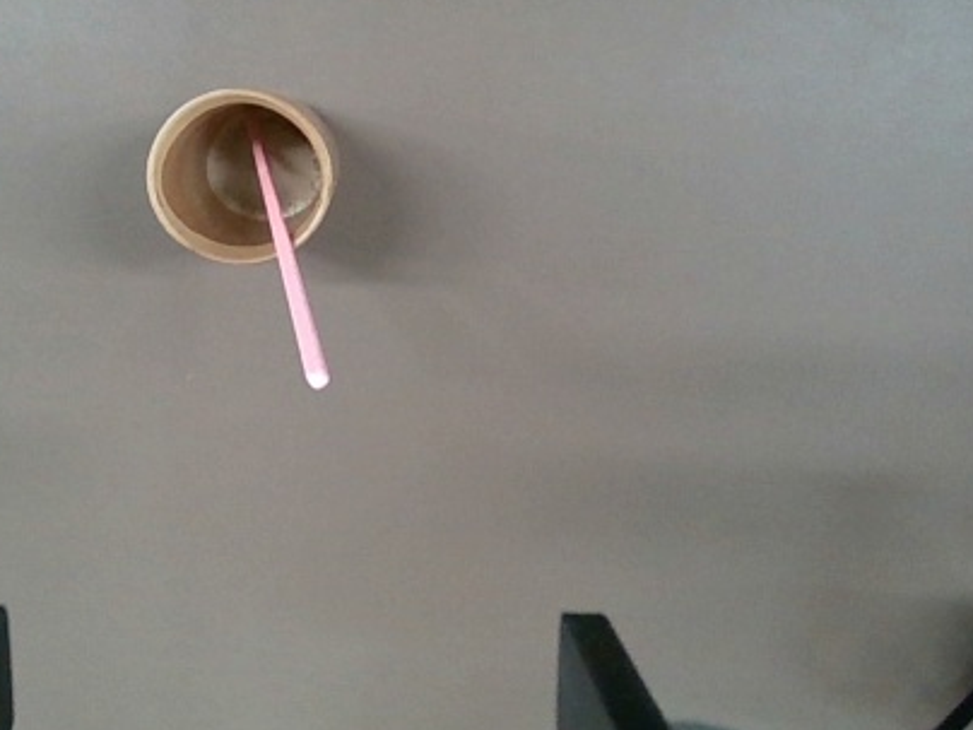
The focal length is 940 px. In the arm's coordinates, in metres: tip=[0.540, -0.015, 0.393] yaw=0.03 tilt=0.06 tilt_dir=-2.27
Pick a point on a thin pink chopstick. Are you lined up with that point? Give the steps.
Thin pink chopstick: at (314, 365)
Going straight down, the gripper lands at: (355, 290)
Offset right in the image ≈ -0.010 m
Offset up in the image ≈ 0.003 m
Image right, in the arm's axes = (cos(yaw), sin(yaw)) = (cos(0.03), sin(0.03)) = (1.000, 0.030)
Image up, in the arm's axes = (-sin(yaw), cos(yaw)) = (-0.030, 1.000)
Move = offset right * image right + offset up * image up = -0.010 * (1.000, 0.030) + 0.003 * (-0.030, 1.000) = (-0.010, 0.003) m
Target = tip + move = (0.540, -0.015) + (-0.010, 0.003) = (0.530, -0.012) m
Distance to move = sqrt((-0.010)^2 + 0.003^2) = 0.010 m
Lined up (within 0.02 m)? 0.010 < 0.02, so yes
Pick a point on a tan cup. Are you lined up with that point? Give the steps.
Tan cup: at (201, 177)
Going straight down, the gripper lands at: (355, 290)
Offset right in the image ≈ -0.083 m
Offset up in the image ≈ 0.069 m
Image right, in the arm's axes = (cos(yaw), sin(yaw)) = (cos(0.03), sin(0.03)) = (1.000, 0.030)
Image up, in the arm's axes = (-sin(yaw), cos(yaw)) = (-0.030, 1.000)
Move = offset right * image right + offset up * image up = -0.083 * (1.000, 0.030) + 0.069 * (-0.030, 1.000) = (-0.085, 0.067) m
Target = tip + move = (0.540, -0.015) + (-0.085, 0.067) = (0.455, 0.052) m
Distance to move = sqrt((-0.085)^2 + 0.067^2) = 0.108 m
Lined up (within 0.02 m)? 0.108 >= 0.02, so no
